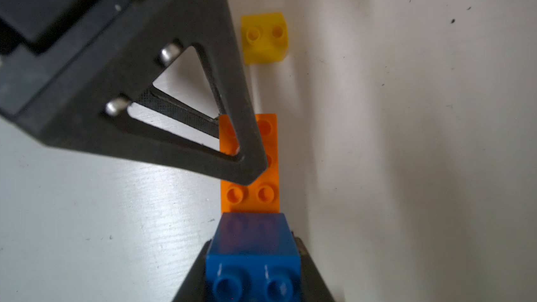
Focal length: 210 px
Towing the yellow brick near (265, 38) and the blue brick near (251, 251) away from the lens together, is the blue brick near (251, 251) the trailing one?
yes
If they were matching objects, which would take up more pixels in this wrist-camera shot, the yellow brick near (265, 38) or the blue brick near (251, 251)?
the blue brick
